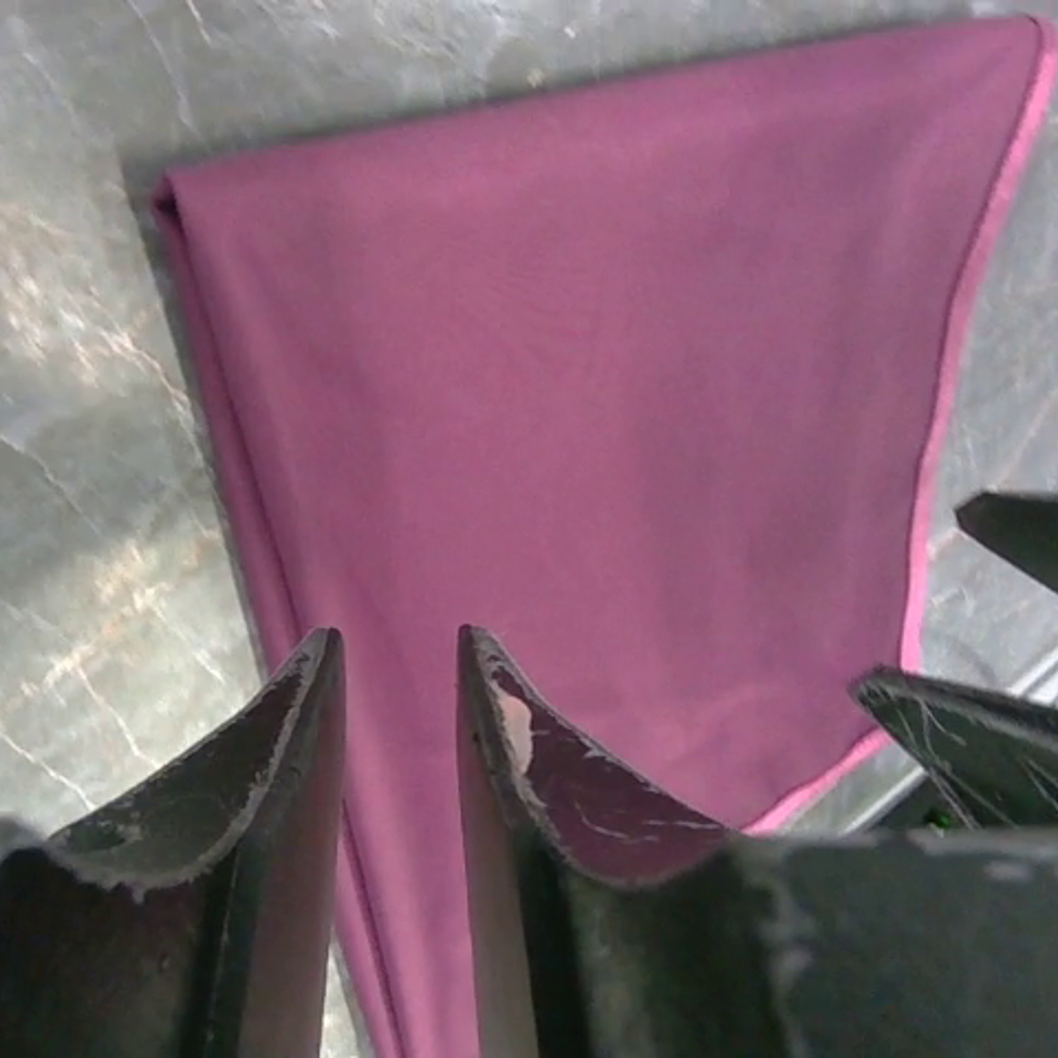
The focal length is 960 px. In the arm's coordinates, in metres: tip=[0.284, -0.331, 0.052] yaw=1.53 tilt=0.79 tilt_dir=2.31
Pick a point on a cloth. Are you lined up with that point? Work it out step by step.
Cloth: pixel (578, 309)
Going straight down, the gripper lands at: (270, 569)
Offset right in the image ≈ 0.076 m
Offset up in the image ≈ 0.042 m
Image right, in the arm's axes = (cos(yaw), sin(yaw)) = (cos(1.53), sin(1.53)) = (0.041, 0.999)
Image up, in the arm's axes = (-sin(yaw), cos(yaw)) = (-0.999, 0.041)
Move = offset right × image right + offset up × image up = 0.076 × (0.041, 0.999) + 0.042 × (-0.999, 0.041) = (-0.039, 0.078) m
Target = tip + move = (0.284, -0.331) + (-0.039, 0.078) = (0.245, -0.253) m
Length of the move = √((-0.039)² + 0.078²) = 0.087 m
Lined up (within 0.02 m)? 0.087 ≥ 0.02, so no
